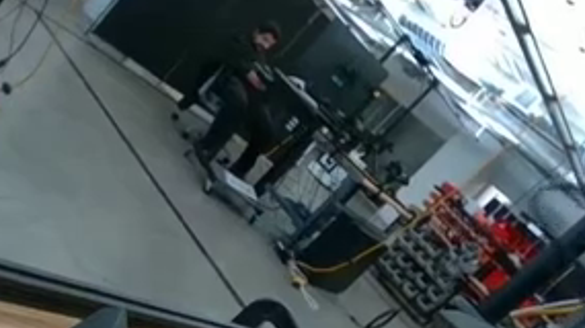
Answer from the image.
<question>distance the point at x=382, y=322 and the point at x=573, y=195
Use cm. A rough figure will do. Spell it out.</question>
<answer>One hundred fifty-two centimetres</answer>
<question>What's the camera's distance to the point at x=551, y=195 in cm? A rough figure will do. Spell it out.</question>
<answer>Four hundred fifty-four centimetres</answer>
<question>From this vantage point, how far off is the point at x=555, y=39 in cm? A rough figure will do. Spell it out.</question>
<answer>Four hundred fifty-two centimetres</answer>
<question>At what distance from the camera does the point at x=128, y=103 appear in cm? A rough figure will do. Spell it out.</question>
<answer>Four hundred sixty centimetres</answer>
